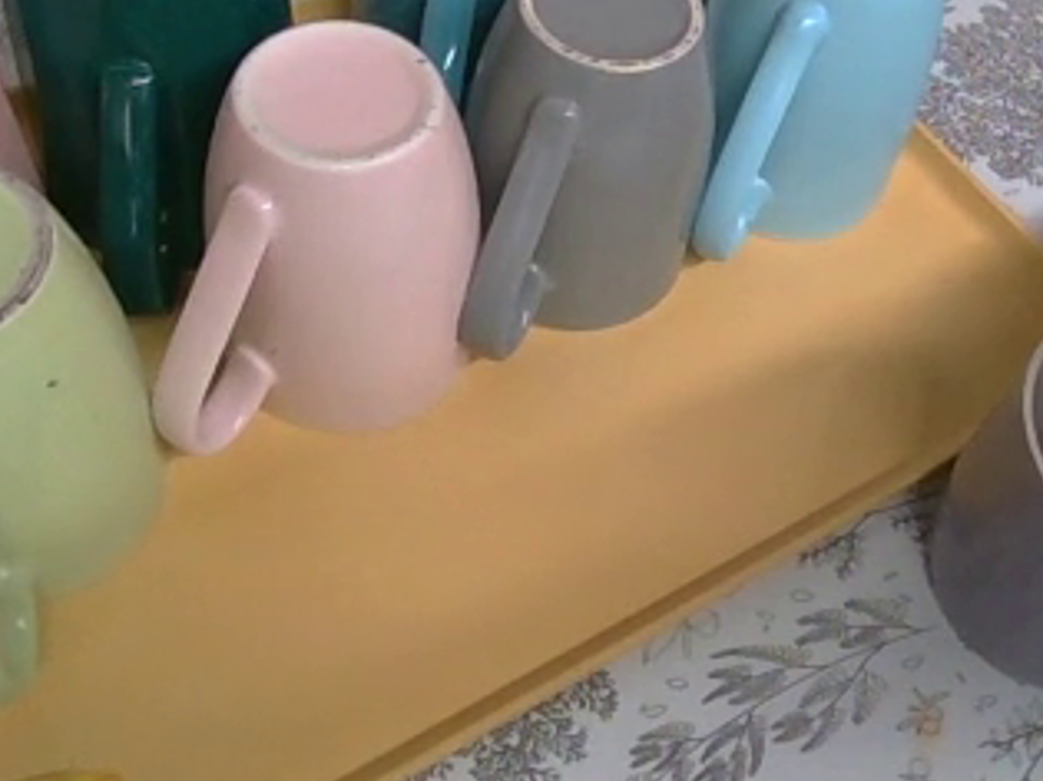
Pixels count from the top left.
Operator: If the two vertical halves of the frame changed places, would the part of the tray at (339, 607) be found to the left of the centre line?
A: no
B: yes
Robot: A: no
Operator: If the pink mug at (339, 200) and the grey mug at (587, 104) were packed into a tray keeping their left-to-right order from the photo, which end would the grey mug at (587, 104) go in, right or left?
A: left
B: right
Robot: B: right
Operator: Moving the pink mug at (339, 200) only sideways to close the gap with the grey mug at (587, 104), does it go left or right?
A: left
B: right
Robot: B: right
